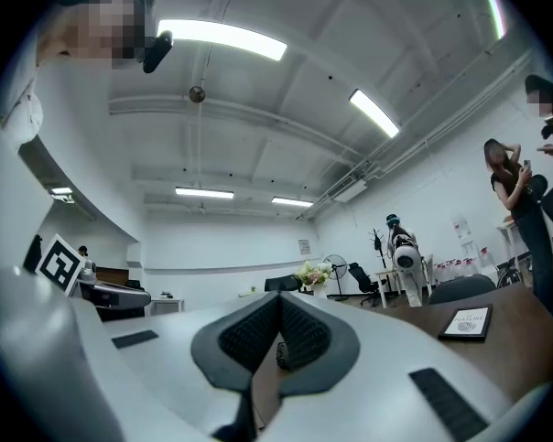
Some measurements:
Does the surface at (254, 180) or the surface at (317, 142) sit farther from the camera? Tell me briefly. -> The surface at (254, 180), it's more distant.
Need depth of the surface at (270, 274) from the camera. [m] Tell me briefly. -> The depth is 3.86 metres.
Let me know the depth of the surface at (353, 296). [m] Tell me briefly. -> Its depth is about 3.22 metres.
What is the distance between the camera and the surface at (280, 283)? [m] Tell me briefly. -> Depth: 1.15 metres.
the surface at (389, 275) further than 1 metre from cam
Answer yes or no. -> Yes
Judging from the image, how far is the surface at (317, 142) from the surface at (389, 275)? [m] Tell me briefly. -> Close to 3.36 metres.
What depth would a depth sensor at the camera report for the surface at (272, 94)? [m] Tell me briefly. -> It's 1.68 metres away.
Estimate the true distance between the surface at (280, 283) and the surface at (270, 274). [m] Tell me briefly. -> About 2.90 metres.
